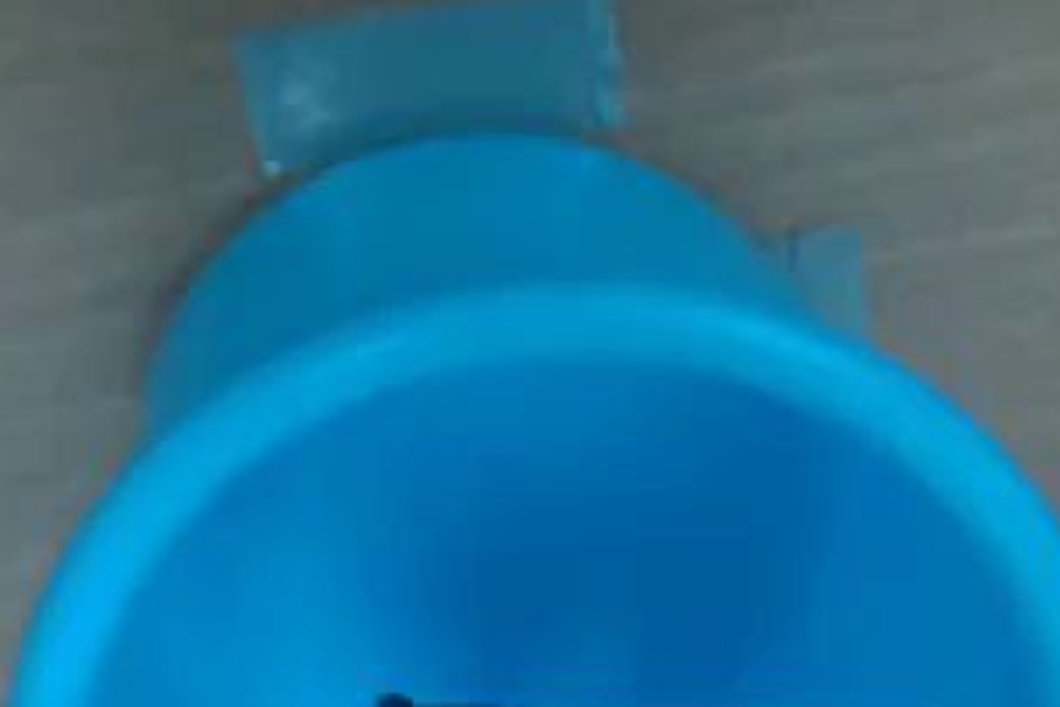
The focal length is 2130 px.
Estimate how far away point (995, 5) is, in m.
0.247
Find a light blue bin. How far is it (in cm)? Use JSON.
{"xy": [505, 435], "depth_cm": 25.6}
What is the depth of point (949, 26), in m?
0.248
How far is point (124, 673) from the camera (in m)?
0.209
